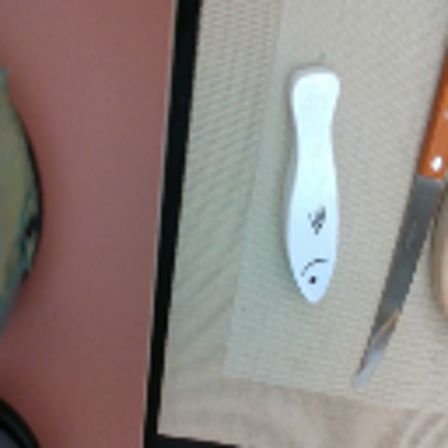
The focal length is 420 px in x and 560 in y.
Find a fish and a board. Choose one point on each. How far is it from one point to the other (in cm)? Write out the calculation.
Fish: pixel (313, 183), depth ~ 26.2 cm
Board: pixel (264, 211), depth ~ 27.8 cm
Offset in the image plane ~ 3.1 cm
Depth offset = 27.8 - 26.2 = 1.6 cm
Total distance = sqrt(offset in the image plane**2 + depth offset**2) = sqrt(3.1**2 + 1.6**2) = 3.5 cm
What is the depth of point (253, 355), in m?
0.313
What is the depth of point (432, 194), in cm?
26.8
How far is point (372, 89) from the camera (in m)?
0.254
